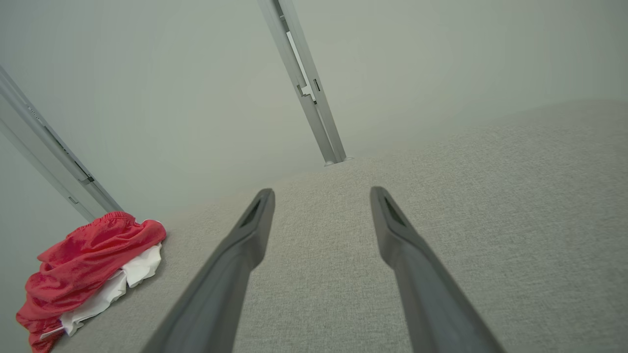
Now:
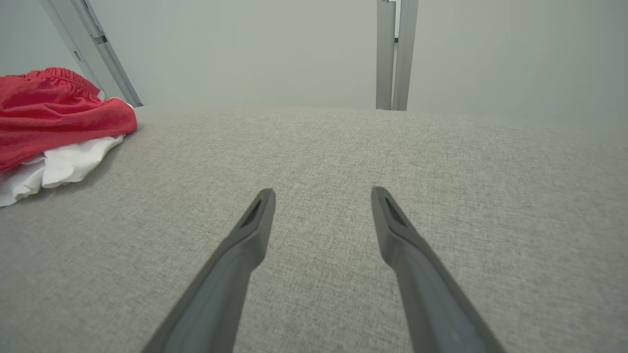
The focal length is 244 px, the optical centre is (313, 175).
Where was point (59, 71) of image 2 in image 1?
[114, 214]
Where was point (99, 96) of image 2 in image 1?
[136, 221]
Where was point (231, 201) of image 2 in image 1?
hidden
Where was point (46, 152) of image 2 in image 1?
[122, 266]
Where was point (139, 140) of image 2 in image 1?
[174, 241]
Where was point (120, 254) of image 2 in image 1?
hidden
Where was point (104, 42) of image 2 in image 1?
[91, 182]
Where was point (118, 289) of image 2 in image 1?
hidden
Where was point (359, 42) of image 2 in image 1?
[297, 124]
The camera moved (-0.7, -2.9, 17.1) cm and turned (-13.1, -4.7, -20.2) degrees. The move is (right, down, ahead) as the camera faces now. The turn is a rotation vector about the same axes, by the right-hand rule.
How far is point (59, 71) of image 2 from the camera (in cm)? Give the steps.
Same point in image 1: (114, 214)
Lens distortion: too large to triangulate
Depth by eye ≈ 26.3 cm
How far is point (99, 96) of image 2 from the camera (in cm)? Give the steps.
Same point in image 1: (136, 221)
Lens distortion: too large to triangulate
Depth by eye ≈ 31.5 cm
